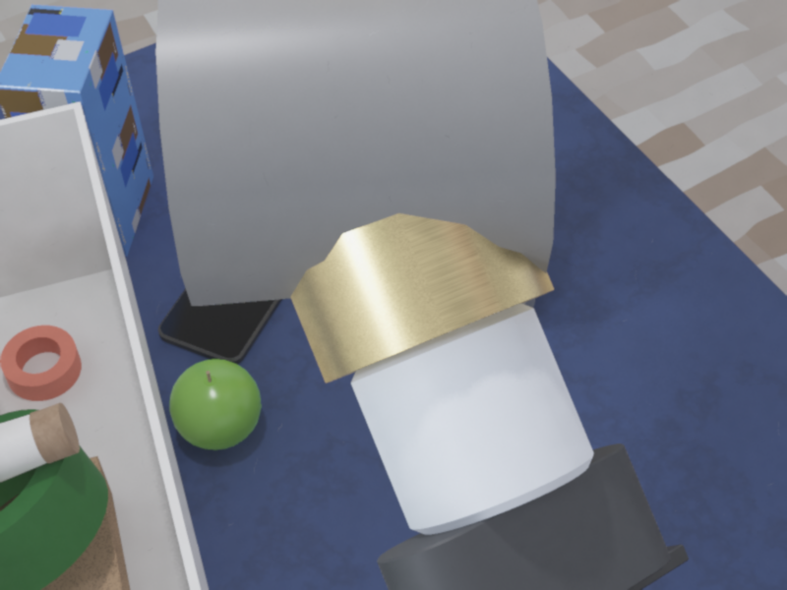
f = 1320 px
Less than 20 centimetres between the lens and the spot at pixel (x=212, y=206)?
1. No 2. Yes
1
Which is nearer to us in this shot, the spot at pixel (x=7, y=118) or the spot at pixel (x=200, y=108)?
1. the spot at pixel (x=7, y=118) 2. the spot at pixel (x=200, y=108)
2
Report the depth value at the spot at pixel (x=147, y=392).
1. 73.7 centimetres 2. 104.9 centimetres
1
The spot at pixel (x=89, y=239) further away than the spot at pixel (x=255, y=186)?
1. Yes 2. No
1
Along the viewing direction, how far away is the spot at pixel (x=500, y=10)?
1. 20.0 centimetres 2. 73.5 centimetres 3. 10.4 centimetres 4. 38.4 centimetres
4
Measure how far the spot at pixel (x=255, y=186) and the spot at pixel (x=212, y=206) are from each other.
1.4 centimetres
